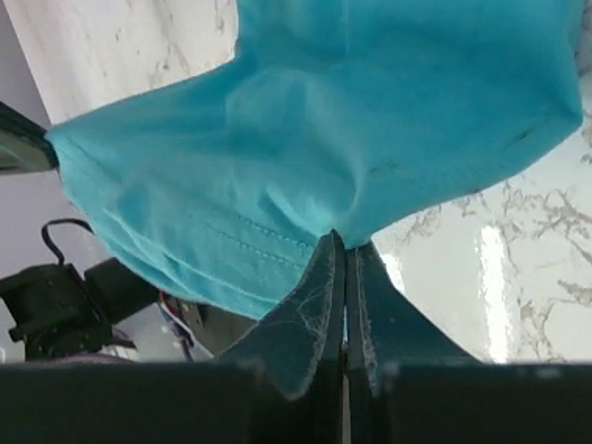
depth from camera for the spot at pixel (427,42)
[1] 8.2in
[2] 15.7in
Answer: [1]
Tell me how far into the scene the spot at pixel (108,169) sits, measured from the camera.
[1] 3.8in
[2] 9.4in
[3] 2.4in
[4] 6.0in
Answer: [2]
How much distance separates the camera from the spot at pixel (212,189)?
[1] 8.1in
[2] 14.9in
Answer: [1]
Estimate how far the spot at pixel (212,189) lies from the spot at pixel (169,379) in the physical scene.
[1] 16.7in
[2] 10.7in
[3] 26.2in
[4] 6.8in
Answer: [4]
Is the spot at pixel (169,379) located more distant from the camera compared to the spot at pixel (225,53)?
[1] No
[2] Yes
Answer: [1]
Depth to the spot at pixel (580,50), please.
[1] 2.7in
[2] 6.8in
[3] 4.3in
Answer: [2]
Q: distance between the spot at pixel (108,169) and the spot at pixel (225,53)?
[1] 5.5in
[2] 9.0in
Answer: [1]
